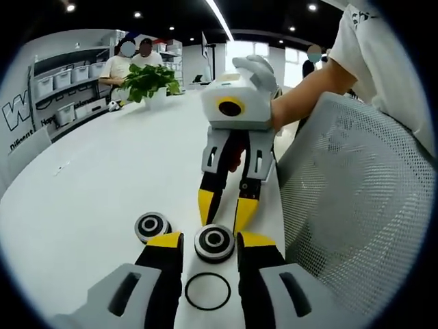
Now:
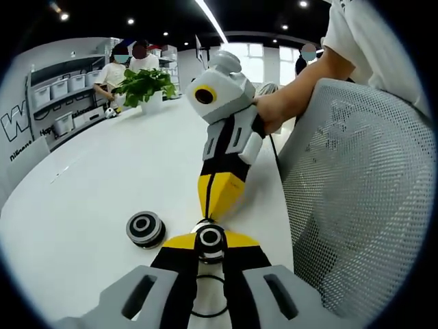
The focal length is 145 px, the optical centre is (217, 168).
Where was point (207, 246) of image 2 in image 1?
[211, 247]
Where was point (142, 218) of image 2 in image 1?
[150, 218]
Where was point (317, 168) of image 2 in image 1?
[313, 179]
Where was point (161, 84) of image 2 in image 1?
[166, 81]
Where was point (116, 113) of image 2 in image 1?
[119, 106]
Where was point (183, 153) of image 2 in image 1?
[187, 155]
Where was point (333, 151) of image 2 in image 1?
[330, 165]
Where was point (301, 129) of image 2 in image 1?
[302, 140]
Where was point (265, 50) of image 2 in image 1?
[271, 50]
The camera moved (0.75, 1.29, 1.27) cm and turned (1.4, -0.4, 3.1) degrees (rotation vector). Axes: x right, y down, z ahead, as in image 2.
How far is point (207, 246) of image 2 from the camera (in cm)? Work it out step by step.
In image 1: (211, 247)
Lens distortion: too large to triangulate
Depth ≈ 11.2 cm
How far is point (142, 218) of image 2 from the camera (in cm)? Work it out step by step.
In image 1: (150, 218)
Lens distortion: too large to triangulate
Depth ≈ 13.6 cm
